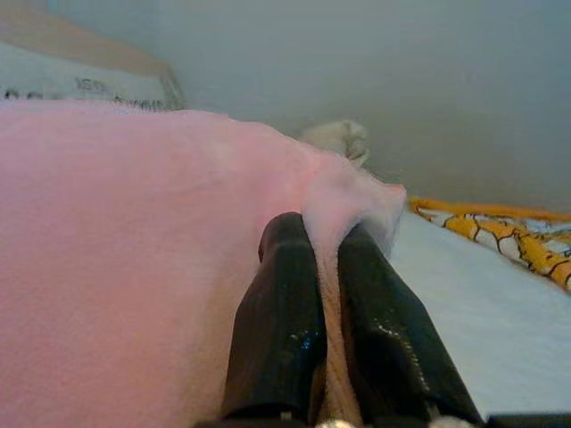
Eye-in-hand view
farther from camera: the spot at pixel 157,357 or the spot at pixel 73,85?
The spot at pixel 73,85.

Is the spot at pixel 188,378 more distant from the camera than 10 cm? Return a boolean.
False

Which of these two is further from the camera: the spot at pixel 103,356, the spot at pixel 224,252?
The spot at pixel 224,252.

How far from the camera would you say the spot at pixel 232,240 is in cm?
10.4 cm.

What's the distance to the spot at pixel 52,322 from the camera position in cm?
7.6 cm.

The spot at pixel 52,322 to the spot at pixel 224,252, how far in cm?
4.1 cm.

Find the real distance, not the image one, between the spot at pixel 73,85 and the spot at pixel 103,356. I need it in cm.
79.1 cm.

